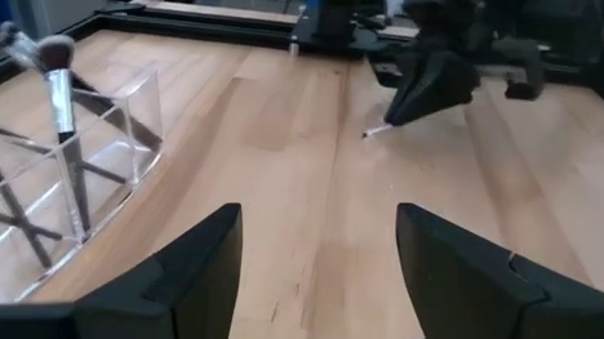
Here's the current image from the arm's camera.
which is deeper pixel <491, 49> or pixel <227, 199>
Pixel <491, 49>
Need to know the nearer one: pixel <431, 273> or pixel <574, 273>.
Pixel <431, 273>
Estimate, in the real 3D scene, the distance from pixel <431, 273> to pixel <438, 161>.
330 mm
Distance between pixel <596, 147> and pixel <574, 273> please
216 mm
